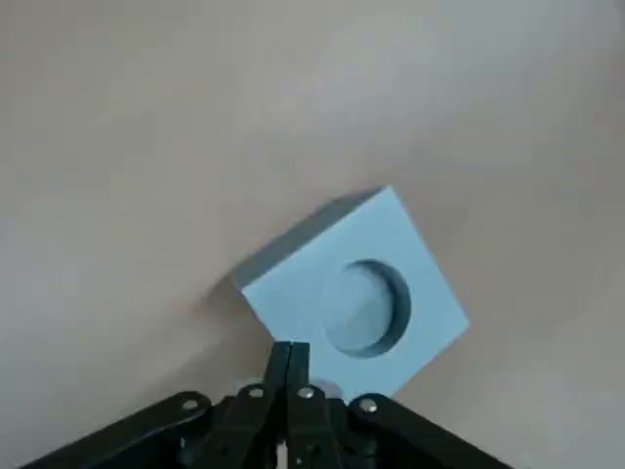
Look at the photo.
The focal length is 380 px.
Range to the spot at (91, 174)? Reply in plain English. Relative to the camera, the spot at (91, 174) sits at a depth of 8.9 inches.
In three-dimensional space, how far apart are the spot at (556, 366) and the spot at (137, 19)? Reply in plain English. The segment joining the spot at (556, 366) and the spot at (137, 19) has a length of 16.4 inches.
Find out if the spot at (475, 259) is farther than 7 inches from the camera
True or false? true
From where this photo was taken, how far away is the spot at (444, 42)? Reply in plain English. Along the camera's viewing axis, the spot at (444, 42) is 11.4 inches out.
Which is further into the scene, the spot at (137, 19) or the spot at (233, 436)? Reply in plain English. Out of the spot at (137, 19) and the spot at (233, 436), the one further from the camera is the spot at (137, 19).
Measured from the camera, is the spot at (54, 85) farther than the spot at (556, 366)? True or false? false
